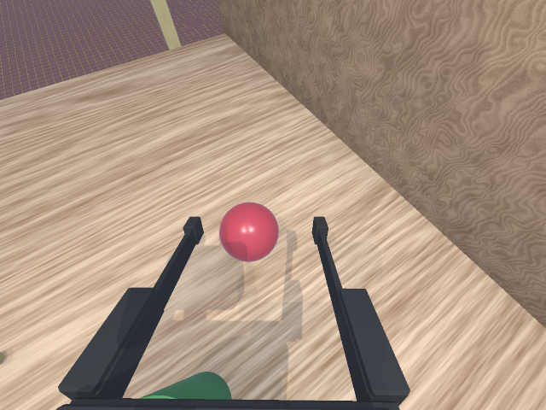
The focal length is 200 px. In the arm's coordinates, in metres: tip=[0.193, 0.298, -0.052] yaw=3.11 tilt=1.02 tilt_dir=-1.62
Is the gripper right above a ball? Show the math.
Ball: pixel (248, 231)
Where the gripper would land if it went straight down: (259, 237)
Error right in the image: about -0.010 m
Error up in the image: about 0.004 m
Image right, in the arm's axes = (cos(yaw), sin(yaw)) = (cos(3.11), sin(3.11)) = (-1.000, 0.032)
Image up, in the arm's axes = (-sin(yaw), cos(yaw)) = (-0.032, -1.000)
Move = error right * image right + error up * image up = -0.010 * (-1.000, 0.032) + 0.004 * (-0.032, -1.000) = (0.010, -0.004) m
Goal = tip + move = (0.193, 0.298) + (0.010, -0.004) = (0.203, 0.294) m
Distance to move = sqrt(0.010^2 + (-0.004)^2) = 0.011 m
Lined up (within 0.02 m)? 0.011 < 0.02, so yes
